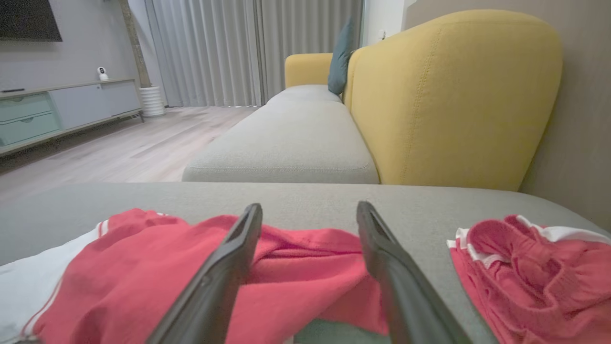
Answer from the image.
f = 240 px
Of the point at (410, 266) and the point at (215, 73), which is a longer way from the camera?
The point at (215, 73)
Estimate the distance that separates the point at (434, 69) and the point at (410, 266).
51.0 cm
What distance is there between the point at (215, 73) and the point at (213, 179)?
358.5 cm
